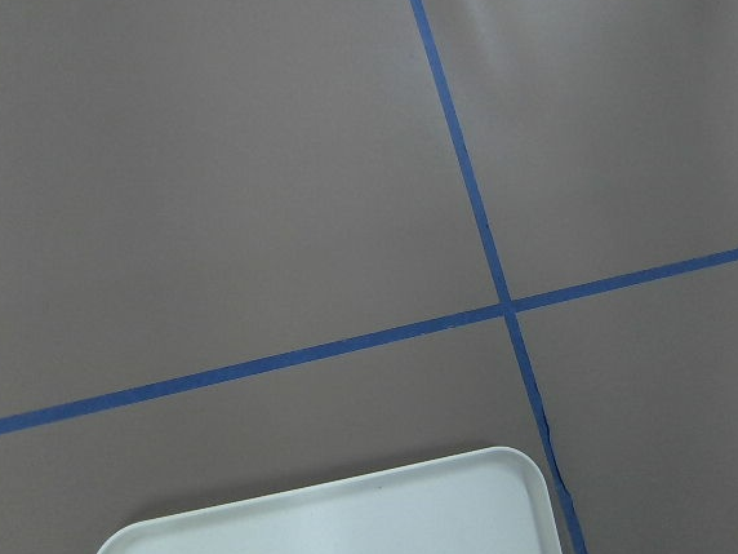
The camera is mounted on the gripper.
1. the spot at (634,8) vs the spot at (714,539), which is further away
The spot at (634,8)
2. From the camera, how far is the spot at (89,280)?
42.1 centimetres
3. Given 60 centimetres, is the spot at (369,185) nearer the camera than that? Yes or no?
Yes
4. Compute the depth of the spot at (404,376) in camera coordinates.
44.4 centimetres
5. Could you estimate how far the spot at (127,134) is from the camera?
45.1 centimetres
